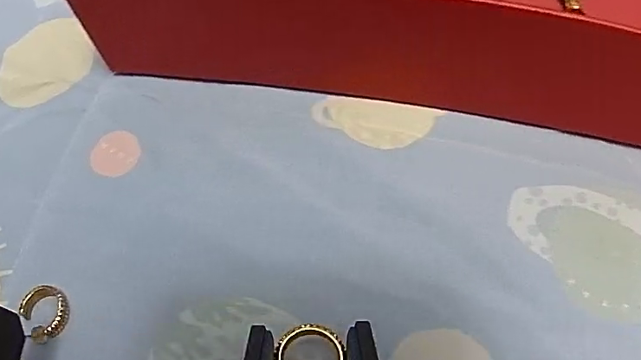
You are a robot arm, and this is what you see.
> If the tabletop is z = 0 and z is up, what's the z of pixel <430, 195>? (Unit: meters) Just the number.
0.000
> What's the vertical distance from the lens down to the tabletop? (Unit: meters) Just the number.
0.143
